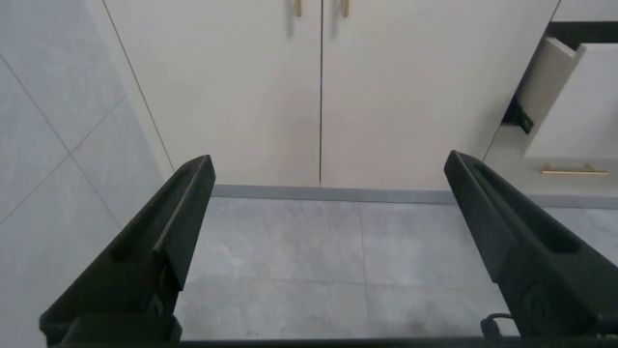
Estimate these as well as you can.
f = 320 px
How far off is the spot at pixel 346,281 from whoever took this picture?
Its depth is about 75.8 cm.
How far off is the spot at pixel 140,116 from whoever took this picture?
Its depth is about 68.5 cm.
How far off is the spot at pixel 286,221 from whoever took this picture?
Its depth is about 88.3 cm.
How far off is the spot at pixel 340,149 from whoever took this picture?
Its depth is about 74.2 cm.
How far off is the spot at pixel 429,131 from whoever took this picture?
Its depth is about 69.5 cm.
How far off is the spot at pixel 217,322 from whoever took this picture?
Its depth is about 68.9 cm.
